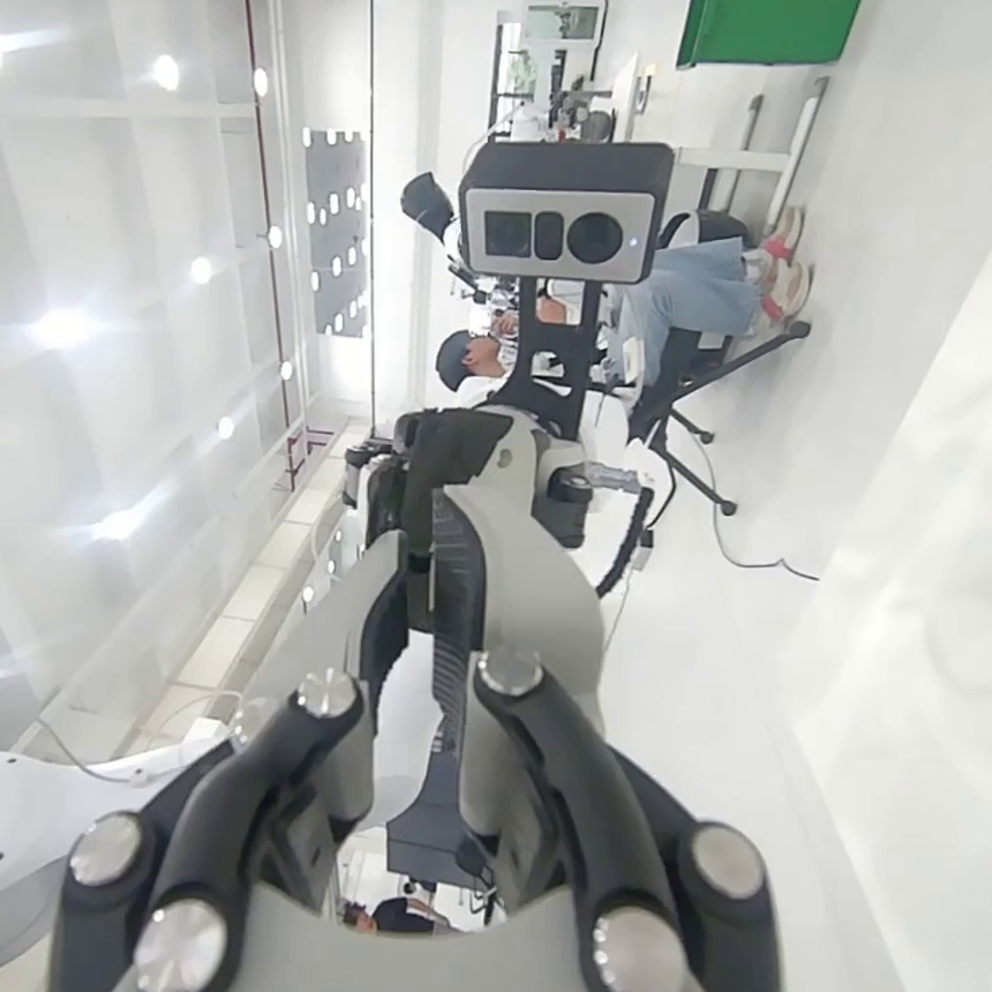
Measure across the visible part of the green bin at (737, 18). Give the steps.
Real span ≈ 48.3 cm
Opposite edges: (686, 17), (849, 32)
Span in the image = √((849 − 686)² + (32 − 17)²) = 164 px
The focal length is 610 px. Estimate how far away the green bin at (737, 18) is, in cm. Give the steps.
Distance from the camera = focal length × real span ÷ span in the image = 610 × 48.3 ÷ 164 = 179.7 cm
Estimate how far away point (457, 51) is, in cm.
532.8
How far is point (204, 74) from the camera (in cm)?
471.5
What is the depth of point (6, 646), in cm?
384.7
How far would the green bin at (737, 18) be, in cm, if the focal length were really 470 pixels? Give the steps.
Distance from the camera = focal length × real span ÷ span in the image = 470 × 48.3 ÷ 164 = 138.4 cm
